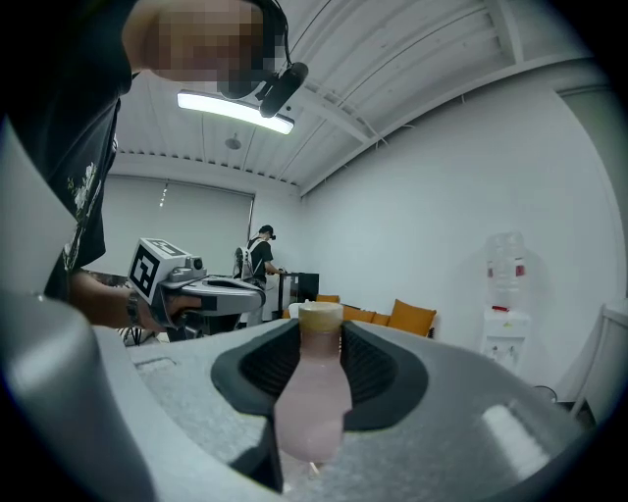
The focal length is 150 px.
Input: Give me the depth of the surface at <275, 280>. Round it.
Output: Approx. 3.0 metres.
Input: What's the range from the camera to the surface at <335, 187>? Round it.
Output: Approx. 2.5 metres.
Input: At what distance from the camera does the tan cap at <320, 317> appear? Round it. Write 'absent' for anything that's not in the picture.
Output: Approx. 0.1 metres.
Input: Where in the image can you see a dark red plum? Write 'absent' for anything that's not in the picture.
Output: absent
